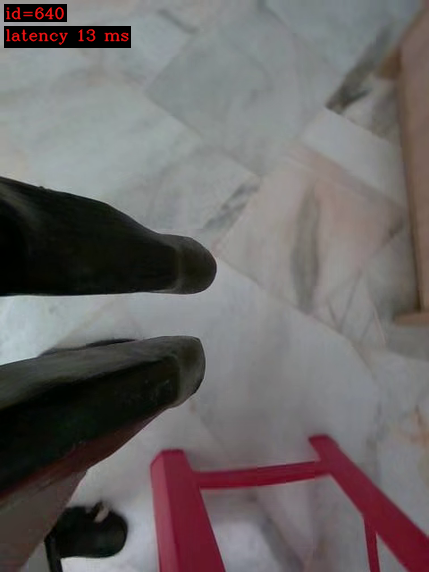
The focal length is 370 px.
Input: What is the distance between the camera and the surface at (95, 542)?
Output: 56.7 centimetres.
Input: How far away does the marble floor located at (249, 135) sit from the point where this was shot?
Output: 76.4 centimetres.
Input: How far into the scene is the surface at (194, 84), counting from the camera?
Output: 77.3 centimetres.
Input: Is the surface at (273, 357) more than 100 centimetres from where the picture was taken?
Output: No.
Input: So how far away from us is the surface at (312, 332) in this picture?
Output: 69.6 centimetres.
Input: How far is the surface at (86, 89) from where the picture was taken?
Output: 73.4 centimetres.
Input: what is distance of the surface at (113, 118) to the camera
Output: 72.9 centimetres.
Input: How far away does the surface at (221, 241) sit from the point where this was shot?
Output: 70.6 centimetres.
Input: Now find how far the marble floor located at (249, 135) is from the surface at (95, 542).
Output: 79.1 centimetres.
